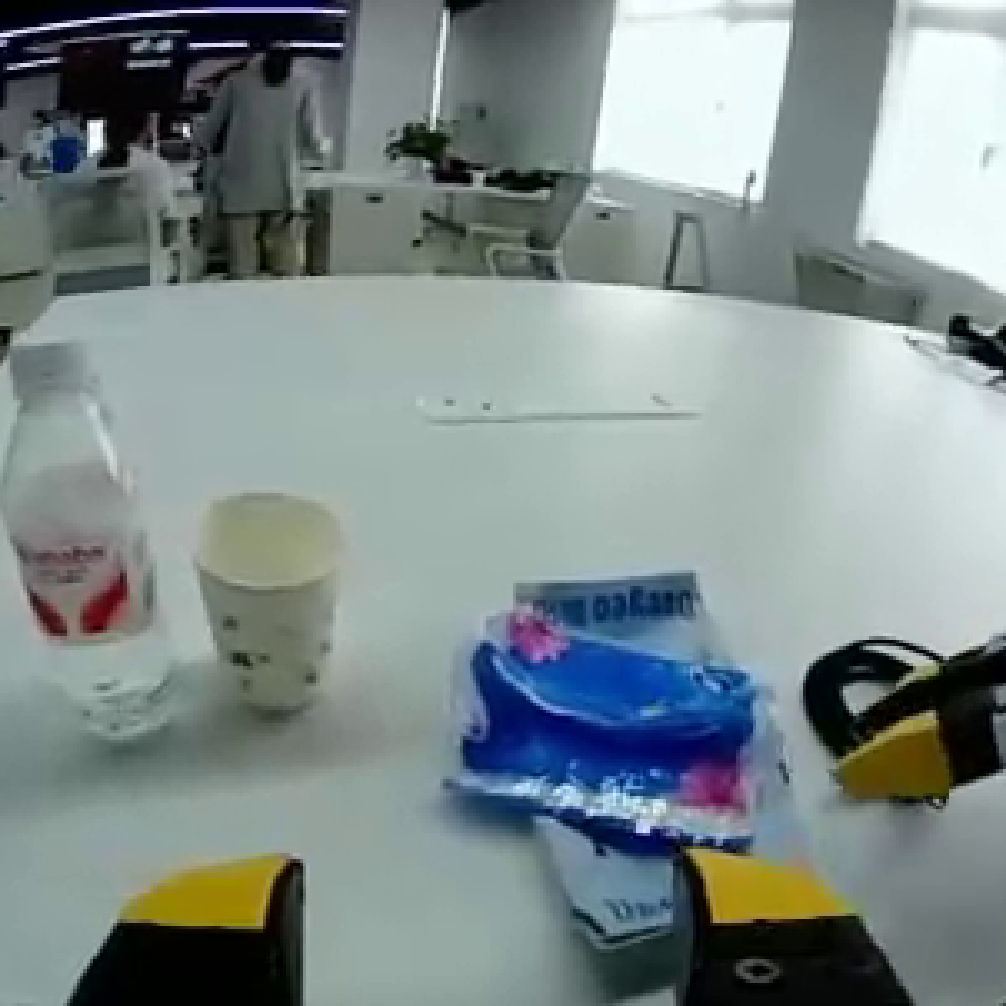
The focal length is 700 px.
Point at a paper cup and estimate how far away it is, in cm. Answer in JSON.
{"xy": [274, 544], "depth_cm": 30.4}
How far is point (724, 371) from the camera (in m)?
0.86
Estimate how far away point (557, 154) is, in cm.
480.2
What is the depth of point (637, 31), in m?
3.79
